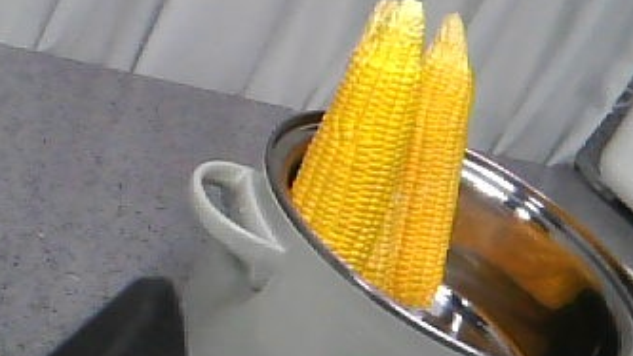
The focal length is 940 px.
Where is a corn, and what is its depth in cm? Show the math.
Location: (350, 170)
Edges: (326, 113), (408, 144)
Size in pixels = √((408 − 326)² + (144 − 113)²) = 88 px
True size ≈ 4.4 cm
Distance = focal length × true size ÷ size in pixels = 940 × 4.4 ÷ 88 = 47.0 cm
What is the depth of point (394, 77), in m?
0.47
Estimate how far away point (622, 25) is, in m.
1.09
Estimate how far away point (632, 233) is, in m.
1.07
